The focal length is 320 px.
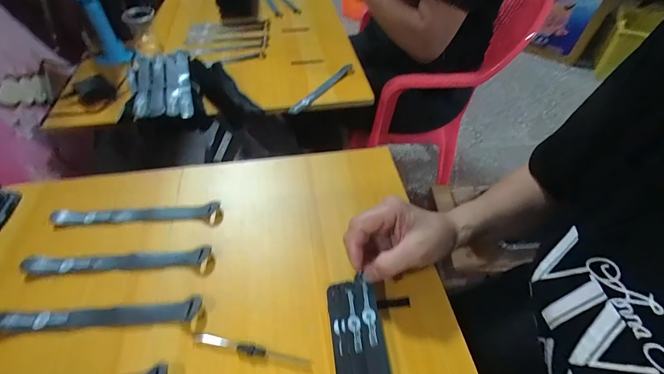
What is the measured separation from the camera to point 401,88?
0.714 meters

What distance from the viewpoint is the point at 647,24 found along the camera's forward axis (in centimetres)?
168.3

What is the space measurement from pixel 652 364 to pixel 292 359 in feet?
0.854

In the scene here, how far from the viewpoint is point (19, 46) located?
0.543m

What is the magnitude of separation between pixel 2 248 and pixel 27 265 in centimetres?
4.9

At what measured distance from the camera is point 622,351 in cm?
22.2

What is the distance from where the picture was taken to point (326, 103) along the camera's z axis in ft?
2.040

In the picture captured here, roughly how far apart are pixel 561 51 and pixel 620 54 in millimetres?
313

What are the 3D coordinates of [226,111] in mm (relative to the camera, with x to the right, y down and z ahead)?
(-187, -133, 566)

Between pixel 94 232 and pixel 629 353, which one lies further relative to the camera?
pixel 94 232

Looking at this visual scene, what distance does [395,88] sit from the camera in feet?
2.343

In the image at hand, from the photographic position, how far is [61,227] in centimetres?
37.8

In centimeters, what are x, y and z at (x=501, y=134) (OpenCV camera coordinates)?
(79.9, -24.7, 150.8)

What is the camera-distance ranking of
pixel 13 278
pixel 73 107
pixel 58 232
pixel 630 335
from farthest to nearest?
pixel 73 107, pixel 58 232, pixel 13 278, pixel 630 335

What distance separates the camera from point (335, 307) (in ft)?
1.067

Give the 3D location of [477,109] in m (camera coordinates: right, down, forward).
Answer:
(0.695, -0.369, 1.522)

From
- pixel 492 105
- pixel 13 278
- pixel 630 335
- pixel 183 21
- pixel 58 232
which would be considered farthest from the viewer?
pixel 492 105

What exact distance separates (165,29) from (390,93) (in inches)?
30.83

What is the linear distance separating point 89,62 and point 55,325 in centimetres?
57.9

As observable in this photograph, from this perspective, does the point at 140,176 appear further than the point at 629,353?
Yes

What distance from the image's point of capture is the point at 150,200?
1.315ft

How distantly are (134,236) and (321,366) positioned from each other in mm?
267

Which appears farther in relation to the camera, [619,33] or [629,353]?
[619,33]
